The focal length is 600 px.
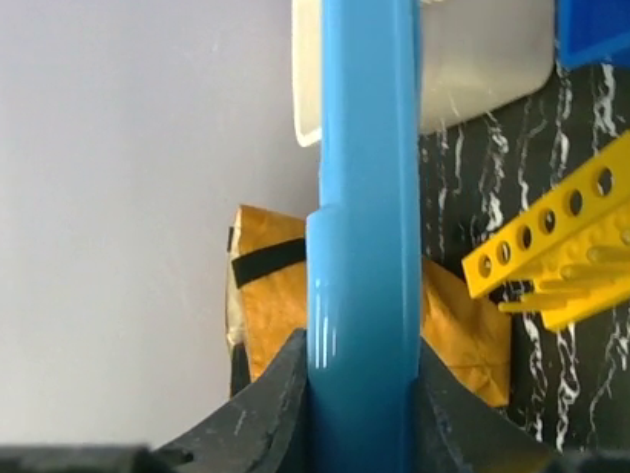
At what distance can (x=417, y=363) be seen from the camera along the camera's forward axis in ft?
0.367

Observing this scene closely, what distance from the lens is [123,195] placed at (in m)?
0.828

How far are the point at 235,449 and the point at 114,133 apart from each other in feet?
2.617

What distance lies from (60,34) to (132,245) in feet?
0.910

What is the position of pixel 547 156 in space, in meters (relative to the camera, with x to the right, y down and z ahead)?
(0.233, -0.080, 0.584)

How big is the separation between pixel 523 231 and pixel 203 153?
1.650 ft

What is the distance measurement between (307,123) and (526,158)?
0.971 feet

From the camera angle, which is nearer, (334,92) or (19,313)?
(334,92)

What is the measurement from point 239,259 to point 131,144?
251mm

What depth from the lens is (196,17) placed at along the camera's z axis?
32.56 inches

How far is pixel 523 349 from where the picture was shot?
62.0 cm

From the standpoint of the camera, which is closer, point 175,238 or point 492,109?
point 492,109

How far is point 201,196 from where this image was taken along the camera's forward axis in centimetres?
85.9

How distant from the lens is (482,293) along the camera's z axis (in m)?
0.542

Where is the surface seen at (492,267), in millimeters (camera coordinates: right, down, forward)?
(158, 27, 522)

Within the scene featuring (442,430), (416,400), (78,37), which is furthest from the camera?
(78,37)

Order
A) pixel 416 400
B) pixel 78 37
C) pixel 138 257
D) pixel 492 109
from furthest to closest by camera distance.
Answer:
pixel 138 257
pixel 78 37
pixel 492 109
pixel 416 400

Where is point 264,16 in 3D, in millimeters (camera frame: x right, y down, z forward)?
(-68, -304, 852)

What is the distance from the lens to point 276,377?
108 millimetres

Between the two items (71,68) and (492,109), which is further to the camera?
(71,68)

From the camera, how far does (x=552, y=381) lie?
0.576 meters

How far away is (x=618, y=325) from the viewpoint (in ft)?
1.617

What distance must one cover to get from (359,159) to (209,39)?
2.589 ft
